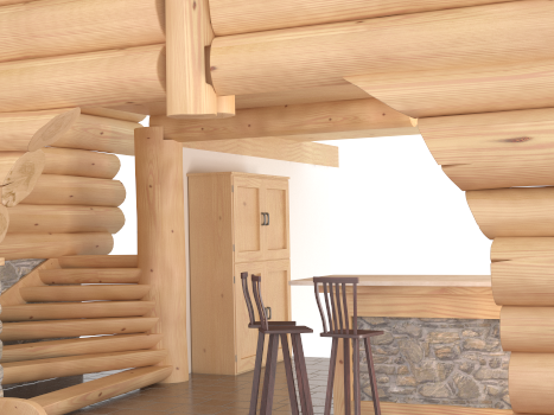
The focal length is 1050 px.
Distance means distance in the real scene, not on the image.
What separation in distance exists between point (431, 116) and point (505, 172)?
0.70m

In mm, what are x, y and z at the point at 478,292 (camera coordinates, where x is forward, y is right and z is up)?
(8801, 1626, -694)

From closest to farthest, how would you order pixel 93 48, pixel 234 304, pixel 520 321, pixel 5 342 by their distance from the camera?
pixel 520 321 → pixel 93 48 → pixel 5 342 → pixel 234 304

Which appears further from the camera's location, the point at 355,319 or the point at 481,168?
the point at 355,319

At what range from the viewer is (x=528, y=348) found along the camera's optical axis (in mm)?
7082

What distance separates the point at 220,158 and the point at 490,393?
5.72 metres

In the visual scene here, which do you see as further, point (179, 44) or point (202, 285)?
point (202, 285)

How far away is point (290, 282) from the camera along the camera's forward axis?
30.6ft

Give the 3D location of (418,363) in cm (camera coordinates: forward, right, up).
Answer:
(906, 118, -132)

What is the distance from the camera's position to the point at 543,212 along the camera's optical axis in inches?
279

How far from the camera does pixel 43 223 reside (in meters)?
11.8

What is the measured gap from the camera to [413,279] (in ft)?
30.4

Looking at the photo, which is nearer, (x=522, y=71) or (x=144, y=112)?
(x=522, y=71)

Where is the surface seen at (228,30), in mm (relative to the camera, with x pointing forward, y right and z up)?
(8005, -372, 1339)

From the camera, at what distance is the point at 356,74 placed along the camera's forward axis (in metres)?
7.59

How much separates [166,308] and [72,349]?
136 cm

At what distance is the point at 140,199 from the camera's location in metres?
11.9

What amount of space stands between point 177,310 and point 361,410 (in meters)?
3.33

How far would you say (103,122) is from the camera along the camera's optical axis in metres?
13.1

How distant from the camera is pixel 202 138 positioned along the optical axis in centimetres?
1177

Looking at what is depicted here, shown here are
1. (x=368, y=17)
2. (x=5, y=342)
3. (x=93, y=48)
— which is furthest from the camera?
(x=5, y=342)

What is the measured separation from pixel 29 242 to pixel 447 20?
607 cm

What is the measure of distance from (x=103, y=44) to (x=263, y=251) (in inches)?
210
